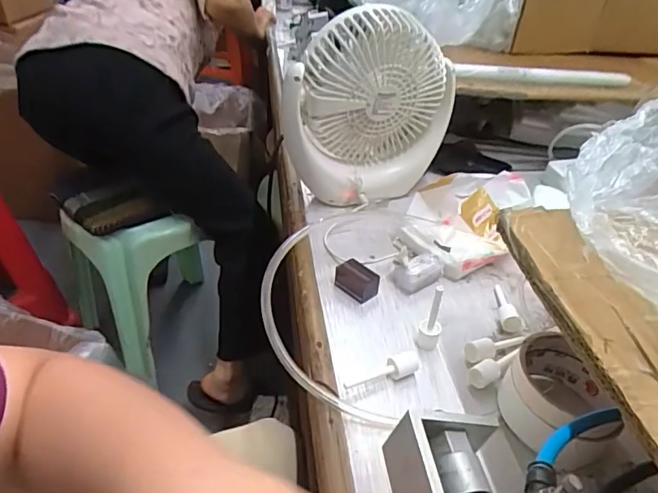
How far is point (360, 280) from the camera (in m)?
0.487
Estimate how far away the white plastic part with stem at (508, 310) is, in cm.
49.7
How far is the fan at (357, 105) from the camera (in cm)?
58.2
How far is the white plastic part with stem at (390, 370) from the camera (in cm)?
40.9
